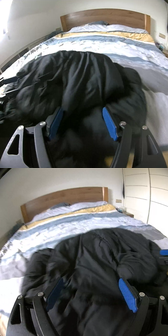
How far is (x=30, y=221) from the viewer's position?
1.308m

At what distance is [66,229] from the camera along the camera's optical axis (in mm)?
628

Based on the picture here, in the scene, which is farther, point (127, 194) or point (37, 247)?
point (127, 194)

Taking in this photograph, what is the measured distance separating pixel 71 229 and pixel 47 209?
3.747 feet

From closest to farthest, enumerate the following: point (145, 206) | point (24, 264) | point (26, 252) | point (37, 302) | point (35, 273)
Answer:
1. point (37, 302)
2. point (35, 273)
3. point (24, 264)
4. point (26, 252)
5. point (145, 206)

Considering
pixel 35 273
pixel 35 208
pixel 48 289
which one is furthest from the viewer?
pixel 35 208

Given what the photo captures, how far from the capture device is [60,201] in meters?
1.265

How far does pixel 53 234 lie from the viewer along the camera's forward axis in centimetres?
57.5

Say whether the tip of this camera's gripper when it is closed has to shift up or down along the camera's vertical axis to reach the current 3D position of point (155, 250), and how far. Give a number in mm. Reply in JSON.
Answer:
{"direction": "up", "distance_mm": 49}

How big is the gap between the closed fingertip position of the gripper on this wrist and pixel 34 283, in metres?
0.130

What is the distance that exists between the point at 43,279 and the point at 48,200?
1606 mm

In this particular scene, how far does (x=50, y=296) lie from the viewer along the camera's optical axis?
0.067m

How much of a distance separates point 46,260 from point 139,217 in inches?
70.16

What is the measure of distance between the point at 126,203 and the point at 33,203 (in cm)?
206.8

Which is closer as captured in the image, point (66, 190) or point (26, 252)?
point (26, 252)

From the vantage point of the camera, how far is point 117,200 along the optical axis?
1498 mm

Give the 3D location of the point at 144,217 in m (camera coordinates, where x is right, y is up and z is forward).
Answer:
(1.153, 0.697, 1.115)

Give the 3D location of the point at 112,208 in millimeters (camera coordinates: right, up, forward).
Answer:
(456, 743, 1128)

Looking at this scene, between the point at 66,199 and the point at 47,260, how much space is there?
151.5cm

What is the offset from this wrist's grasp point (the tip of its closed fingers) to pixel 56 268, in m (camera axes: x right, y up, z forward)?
(-0.074, 0.005, 0.040)

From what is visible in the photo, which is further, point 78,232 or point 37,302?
point 78,232

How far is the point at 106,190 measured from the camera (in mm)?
1246

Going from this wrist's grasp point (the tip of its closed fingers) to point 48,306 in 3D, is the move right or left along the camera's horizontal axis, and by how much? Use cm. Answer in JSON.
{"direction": "left", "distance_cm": 4.7}

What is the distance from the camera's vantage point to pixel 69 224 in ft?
2.336

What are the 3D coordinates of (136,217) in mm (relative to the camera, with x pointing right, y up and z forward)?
(1111, 774, 1335)

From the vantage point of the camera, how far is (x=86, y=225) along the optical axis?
63.7 cm

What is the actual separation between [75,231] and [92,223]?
21.0 cm
